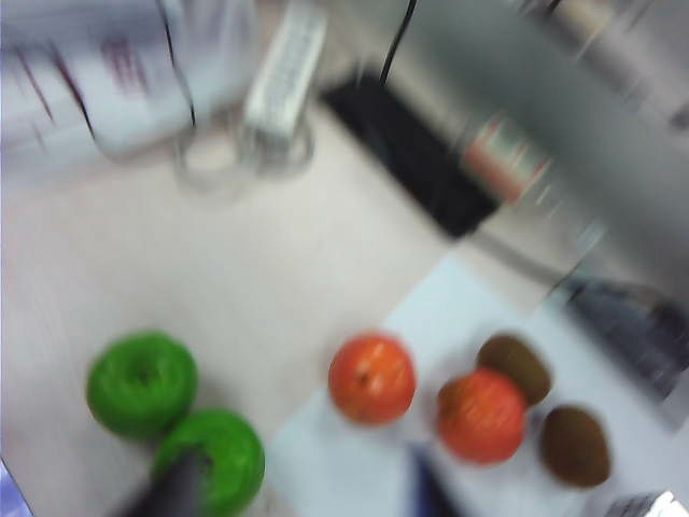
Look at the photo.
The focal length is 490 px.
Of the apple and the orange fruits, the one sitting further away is the orange fruits.
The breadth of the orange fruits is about 3 inches.
